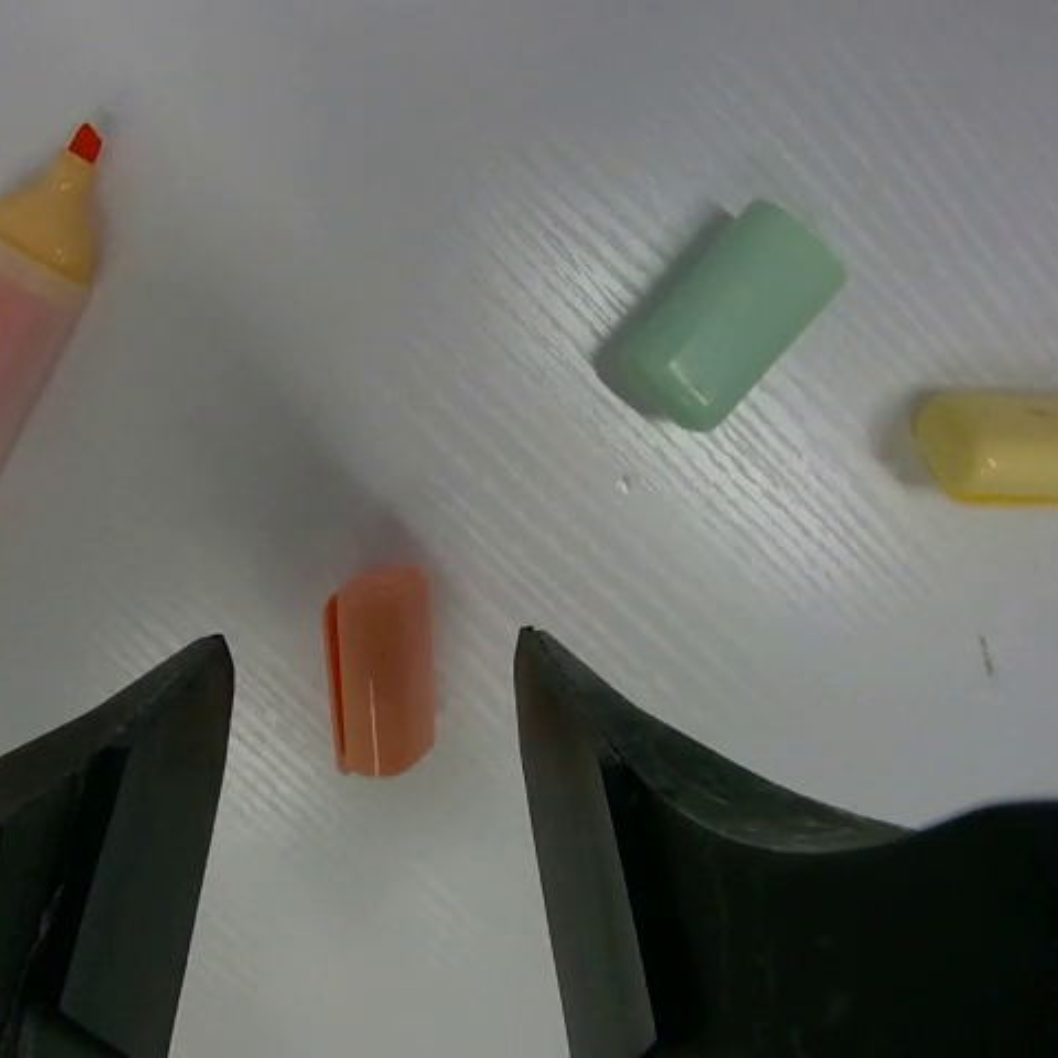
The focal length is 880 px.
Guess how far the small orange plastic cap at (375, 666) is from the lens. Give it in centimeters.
Approximately 17.2 centimeters.
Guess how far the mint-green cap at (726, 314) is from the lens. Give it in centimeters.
Approximately 15.8 centimeters.
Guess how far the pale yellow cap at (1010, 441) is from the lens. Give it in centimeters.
Approximately 16.5 centimeters.
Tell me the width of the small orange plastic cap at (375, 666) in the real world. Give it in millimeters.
Approximately 22 millimeters.
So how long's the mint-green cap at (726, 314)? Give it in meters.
Approximately 0.045 meters.
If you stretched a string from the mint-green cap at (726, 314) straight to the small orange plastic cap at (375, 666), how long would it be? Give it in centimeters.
Approximately 9.3 centimeters.
